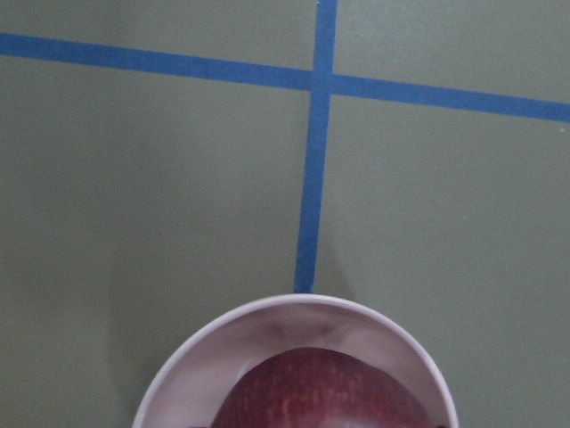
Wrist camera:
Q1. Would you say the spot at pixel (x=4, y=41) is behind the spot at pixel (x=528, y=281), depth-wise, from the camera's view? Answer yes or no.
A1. no

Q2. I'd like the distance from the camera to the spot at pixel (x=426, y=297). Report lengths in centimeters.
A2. 20.9 cm

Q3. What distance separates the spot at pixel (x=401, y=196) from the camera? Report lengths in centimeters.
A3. 20.6 cm

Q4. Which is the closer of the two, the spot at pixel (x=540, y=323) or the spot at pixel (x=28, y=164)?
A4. the spot at pixel (x=28, y=164)

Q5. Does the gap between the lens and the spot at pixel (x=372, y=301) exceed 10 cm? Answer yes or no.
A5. yes

